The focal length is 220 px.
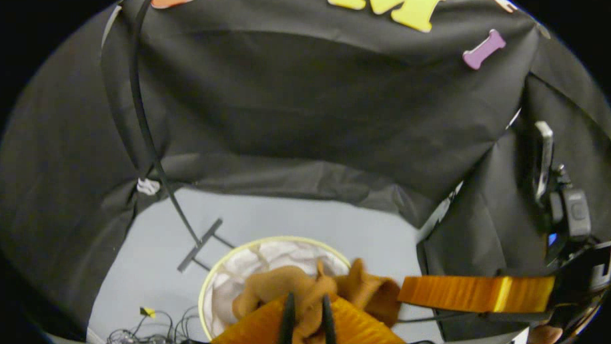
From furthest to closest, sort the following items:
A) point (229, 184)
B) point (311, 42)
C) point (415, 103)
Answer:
point (229, 184) > point (415, 103) > point (311, 42)

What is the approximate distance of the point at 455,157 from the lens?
2.516 ft

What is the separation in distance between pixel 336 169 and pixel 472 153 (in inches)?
24.62

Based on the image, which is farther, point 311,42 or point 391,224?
point 391,224

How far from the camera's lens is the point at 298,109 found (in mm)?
684

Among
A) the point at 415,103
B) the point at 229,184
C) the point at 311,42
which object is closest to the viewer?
the point at 311,42

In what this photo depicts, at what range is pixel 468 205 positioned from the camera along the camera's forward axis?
710mm

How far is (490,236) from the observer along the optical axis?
529mm

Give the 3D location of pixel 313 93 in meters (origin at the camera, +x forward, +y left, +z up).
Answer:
(0.639, -0.024, 0.284)

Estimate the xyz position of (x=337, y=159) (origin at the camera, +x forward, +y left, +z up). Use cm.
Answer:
(85.0, -12.9, 6.0)

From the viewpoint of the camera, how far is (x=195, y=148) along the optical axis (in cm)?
81.2

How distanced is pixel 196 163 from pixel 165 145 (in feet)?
0.59

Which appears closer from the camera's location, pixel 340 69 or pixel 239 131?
pixel 340 69

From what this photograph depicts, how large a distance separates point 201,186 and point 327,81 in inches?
32.05

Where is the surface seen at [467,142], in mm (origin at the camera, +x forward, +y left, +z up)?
(720, -686, 175)

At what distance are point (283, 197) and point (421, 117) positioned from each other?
2.474 feet

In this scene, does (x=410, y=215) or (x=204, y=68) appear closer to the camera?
(x=204, y=68)

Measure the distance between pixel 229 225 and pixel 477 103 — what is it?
1220 mm

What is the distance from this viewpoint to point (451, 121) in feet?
2.19

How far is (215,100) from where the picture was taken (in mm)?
648

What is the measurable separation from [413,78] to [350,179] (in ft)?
1.85

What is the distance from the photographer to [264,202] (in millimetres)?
1055

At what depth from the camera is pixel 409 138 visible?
75.5cm
